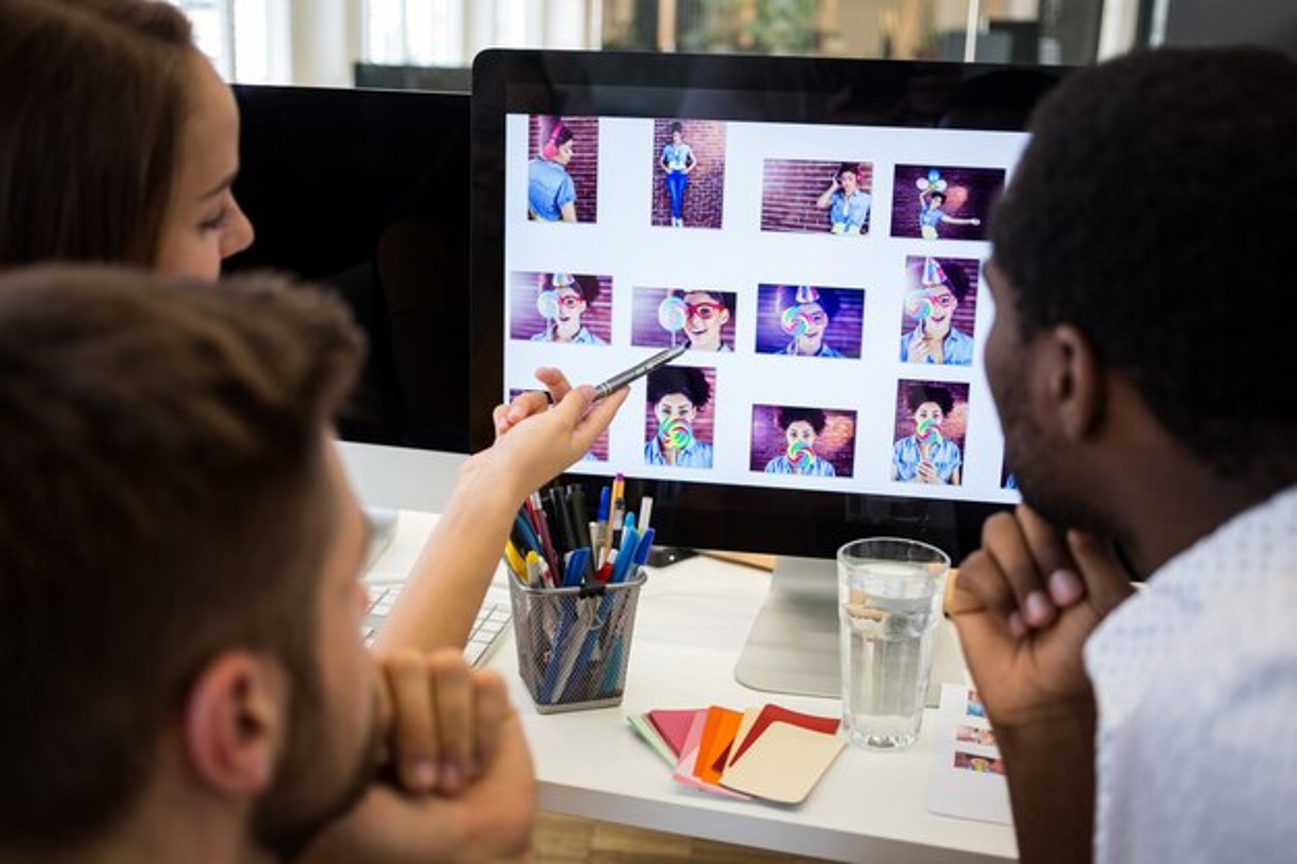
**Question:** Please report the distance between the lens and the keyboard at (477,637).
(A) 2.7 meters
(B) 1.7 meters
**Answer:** B

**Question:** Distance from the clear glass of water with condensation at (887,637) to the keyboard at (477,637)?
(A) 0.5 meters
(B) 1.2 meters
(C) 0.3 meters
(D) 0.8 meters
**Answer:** C

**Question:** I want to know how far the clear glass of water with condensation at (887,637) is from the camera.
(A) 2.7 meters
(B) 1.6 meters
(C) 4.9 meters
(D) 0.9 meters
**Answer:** B

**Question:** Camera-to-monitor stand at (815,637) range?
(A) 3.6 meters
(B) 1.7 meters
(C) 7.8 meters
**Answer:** B

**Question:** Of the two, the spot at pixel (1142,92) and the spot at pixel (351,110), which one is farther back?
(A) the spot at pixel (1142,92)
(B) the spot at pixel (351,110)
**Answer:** B

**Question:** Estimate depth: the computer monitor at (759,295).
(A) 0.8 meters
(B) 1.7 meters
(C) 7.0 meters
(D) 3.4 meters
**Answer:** B

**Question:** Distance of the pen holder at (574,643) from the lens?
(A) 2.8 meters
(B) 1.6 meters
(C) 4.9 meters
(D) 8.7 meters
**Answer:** B

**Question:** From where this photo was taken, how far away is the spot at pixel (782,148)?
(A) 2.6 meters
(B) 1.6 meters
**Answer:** B

